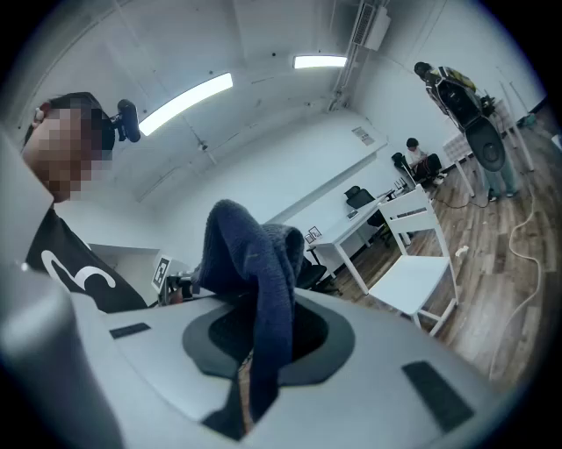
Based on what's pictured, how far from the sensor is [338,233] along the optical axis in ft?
4.712

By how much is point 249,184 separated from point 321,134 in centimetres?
201.6

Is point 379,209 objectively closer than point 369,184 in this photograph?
Yes

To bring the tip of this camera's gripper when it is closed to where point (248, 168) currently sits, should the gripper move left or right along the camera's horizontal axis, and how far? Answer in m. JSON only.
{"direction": "left", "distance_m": 0.501}

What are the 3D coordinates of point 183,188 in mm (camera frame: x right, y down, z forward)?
(-1836, -730, 2290)

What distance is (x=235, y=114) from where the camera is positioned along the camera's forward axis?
6.303ft

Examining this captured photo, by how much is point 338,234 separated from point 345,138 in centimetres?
261.1

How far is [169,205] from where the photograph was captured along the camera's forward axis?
2.229 meters

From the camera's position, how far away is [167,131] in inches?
55.50

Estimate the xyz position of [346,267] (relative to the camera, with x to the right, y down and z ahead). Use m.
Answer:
(1.282, 0.769, 2.201)

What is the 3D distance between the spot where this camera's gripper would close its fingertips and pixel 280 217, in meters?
2.253

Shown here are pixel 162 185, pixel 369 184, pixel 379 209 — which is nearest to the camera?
pixel 379 209

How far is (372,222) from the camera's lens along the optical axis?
6.216 ft

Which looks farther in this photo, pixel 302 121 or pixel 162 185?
pixel 302 121

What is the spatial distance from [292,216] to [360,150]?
2281 millimetres

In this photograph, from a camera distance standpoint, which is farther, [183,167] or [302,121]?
[302,121]

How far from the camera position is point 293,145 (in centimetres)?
250.5

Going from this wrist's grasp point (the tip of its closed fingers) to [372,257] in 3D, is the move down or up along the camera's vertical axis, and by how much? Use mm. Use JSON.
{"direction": "down", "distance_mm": 472}

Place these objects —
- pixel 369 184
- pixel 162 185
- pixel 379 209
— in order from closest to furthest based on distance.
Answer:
1. pixel 379 209
2. pixel 162 185
3. pixel 369 184

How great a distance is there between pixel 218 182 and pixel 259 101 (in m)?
1.721

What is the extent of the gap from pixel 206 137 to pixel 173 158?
27.20 inches

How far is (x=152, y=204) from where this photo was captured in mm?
2165

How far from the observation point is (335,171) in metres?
2.413

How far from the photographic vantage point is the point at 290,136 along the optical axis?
2.546 meters

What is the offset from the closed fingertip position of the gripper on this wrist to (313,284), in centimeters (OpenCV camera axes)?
(47.2, 69.6, 144.9)

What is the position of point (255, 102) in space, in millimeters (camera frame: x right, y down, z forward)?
(-373, -2221, 1891)

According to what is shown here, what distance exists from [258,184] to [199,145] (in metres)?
1.170
